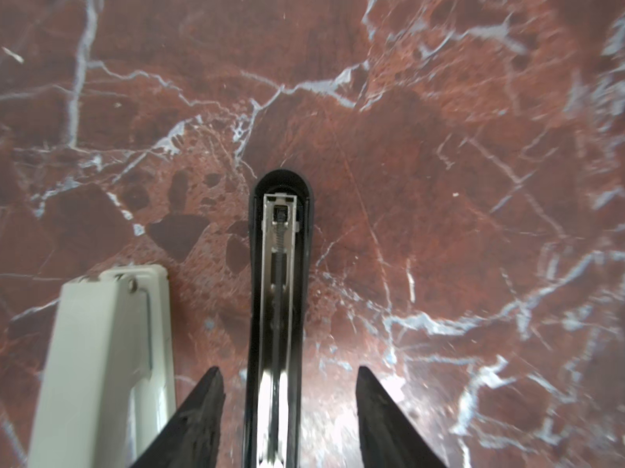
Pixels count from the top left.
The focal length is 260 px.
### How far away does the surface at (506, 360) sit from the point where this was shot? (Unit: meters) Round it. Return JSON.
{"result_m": 0.14}

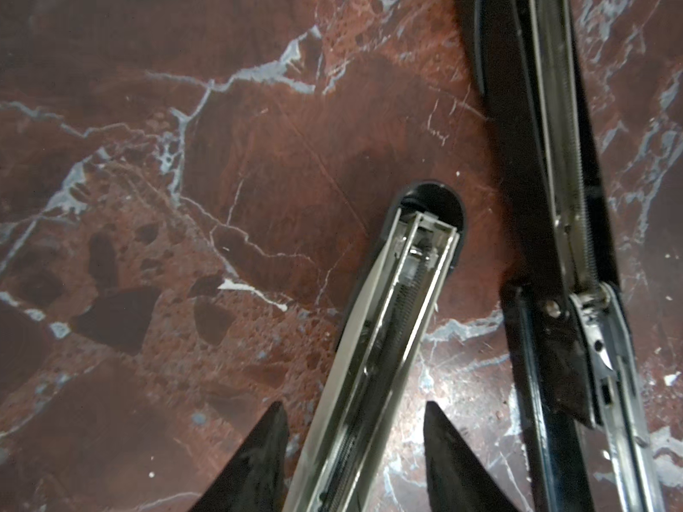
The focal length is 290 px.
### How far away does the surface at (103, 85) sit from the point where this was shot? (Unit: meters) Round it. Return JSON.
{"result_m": 0.11}

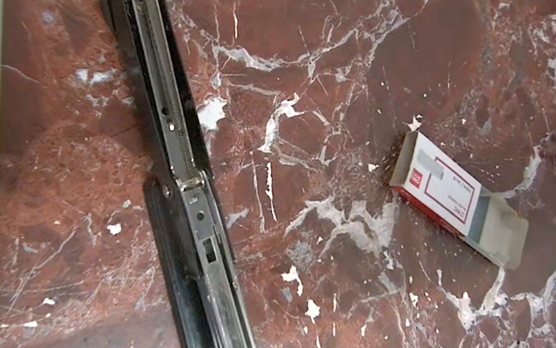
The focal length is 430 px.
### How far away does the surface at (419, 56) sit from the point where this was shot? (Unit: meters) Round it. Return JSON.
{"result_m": 0.33}

